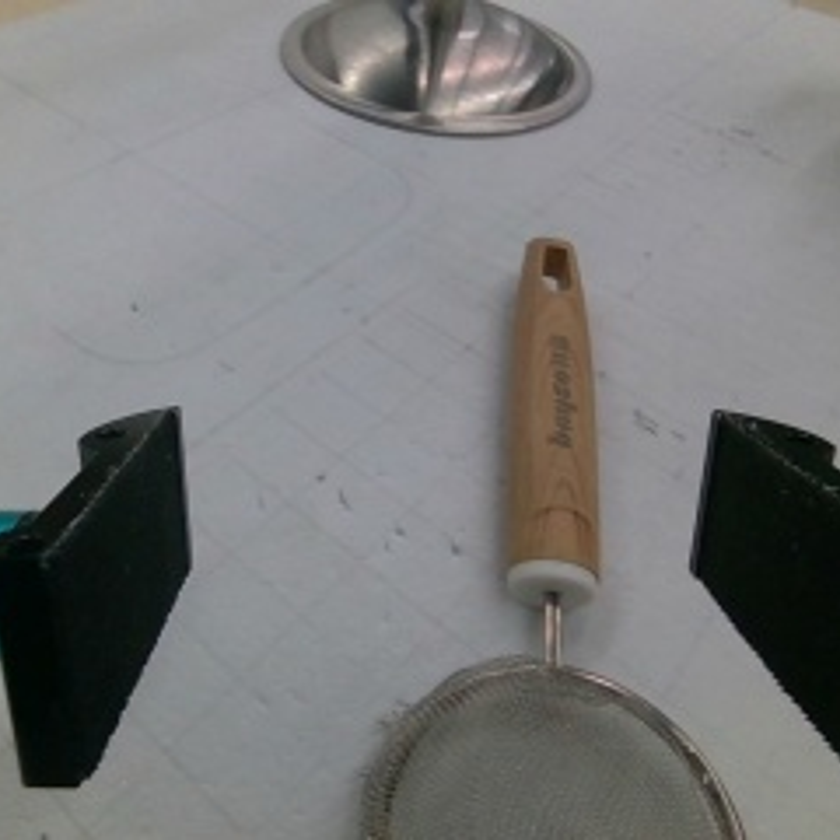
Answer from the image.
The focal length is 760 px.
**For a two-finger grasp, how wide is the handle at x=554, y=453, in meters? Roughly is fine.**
0.02

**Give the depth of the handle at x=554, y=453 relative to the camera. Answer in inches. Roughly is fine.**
7

